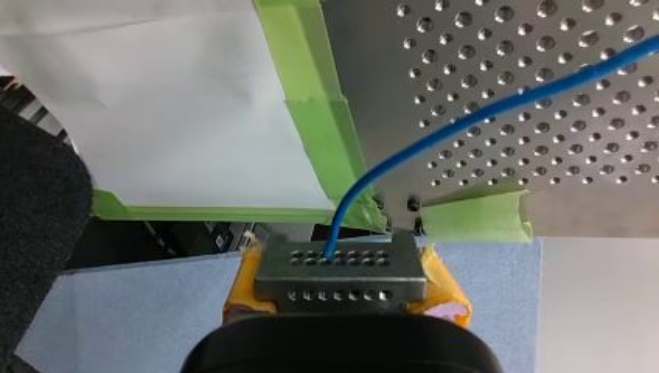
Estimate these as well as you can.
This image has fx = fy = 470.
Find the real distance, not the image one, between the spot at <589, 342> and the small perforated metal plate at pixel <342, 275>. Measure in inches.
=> 25.7
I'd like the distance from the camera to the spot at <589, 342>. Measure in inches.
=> 25.0
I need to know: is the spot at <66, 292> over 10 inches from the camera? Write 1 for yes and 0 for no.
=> 1
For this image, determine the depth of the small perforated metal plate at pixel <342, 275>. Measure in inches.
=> 4.3
